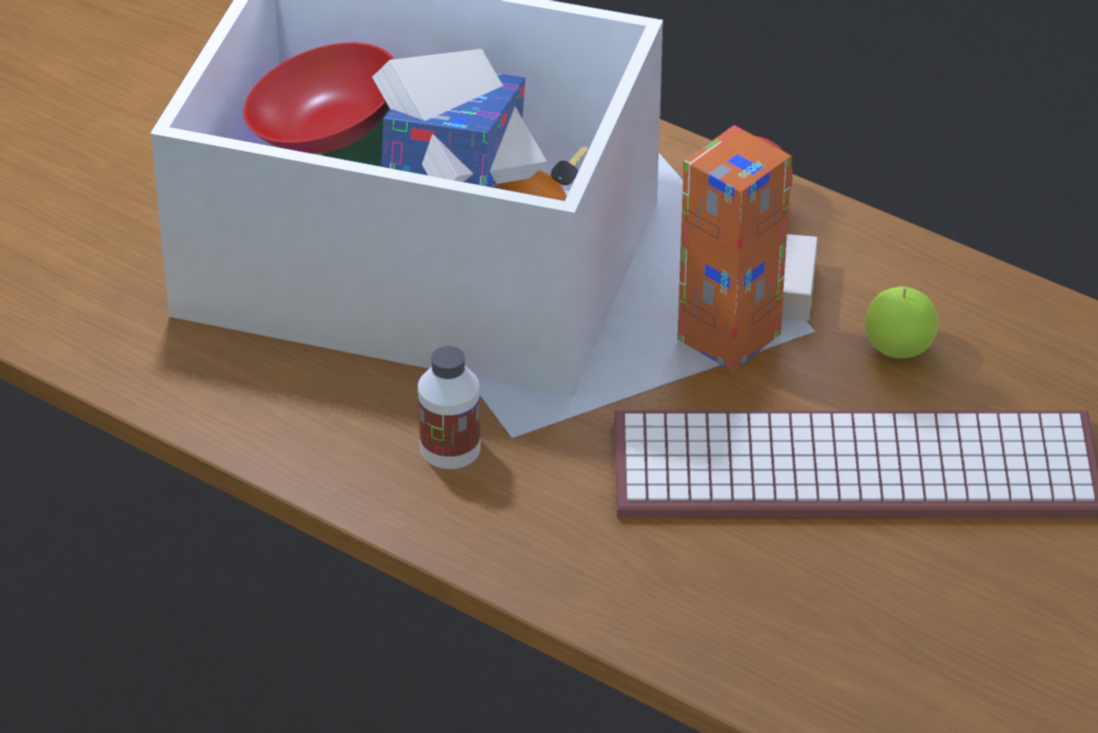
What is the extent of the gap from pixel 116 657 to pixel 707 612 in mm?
1299

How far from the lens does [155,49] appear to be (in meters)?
3.48

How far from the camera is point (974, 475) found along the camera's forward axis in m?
2.98

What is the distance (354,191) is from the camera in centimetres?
299.3

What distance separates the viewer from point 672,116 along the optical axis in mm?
4784

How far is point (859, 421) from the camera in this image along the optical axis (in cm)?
303.3

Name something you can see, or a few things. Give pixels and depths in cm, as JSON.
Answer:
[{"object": "box", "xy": [733, 246], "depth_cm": 301.0}, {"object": "bowl", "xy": [319, 99], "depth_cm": 317.9}]

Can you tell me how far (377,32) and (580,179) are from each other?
14.64 inches

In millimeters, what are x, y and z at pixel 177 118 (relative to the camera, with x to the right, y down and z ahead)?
(-339, -227, 3045)

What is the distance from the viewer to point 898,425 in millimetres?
3029

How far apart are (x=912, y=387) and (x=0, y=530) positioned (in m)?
1.48

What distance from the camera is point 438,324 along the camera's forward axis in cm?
307.0

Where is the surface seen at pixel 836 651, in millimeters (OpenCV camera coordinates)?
(246, 243, 2841)

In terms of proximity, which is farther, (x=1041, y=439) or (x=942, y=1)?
(x=942, y=1)

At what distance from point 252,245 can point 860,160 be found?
179.4cm

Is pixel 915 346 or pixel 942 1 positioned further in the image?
pixel 942 1

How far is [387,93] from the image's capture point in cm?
306.9
